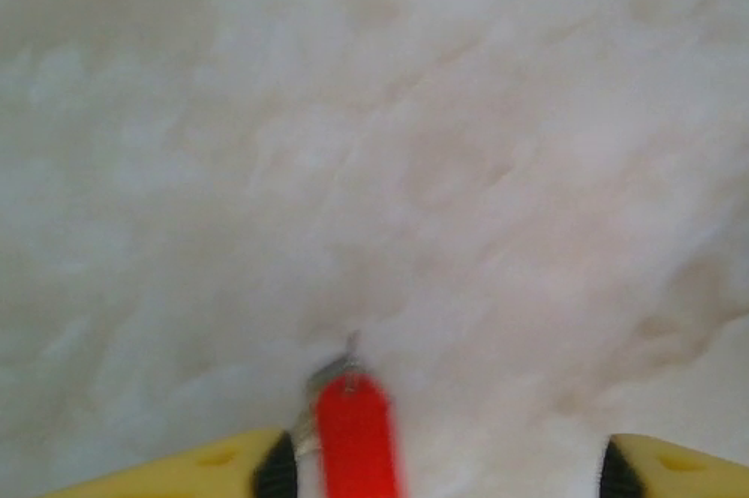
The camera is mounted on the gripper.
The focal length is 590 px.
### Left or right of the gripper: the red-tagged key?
Left.

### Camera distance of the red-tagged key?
About 16.4 cm.

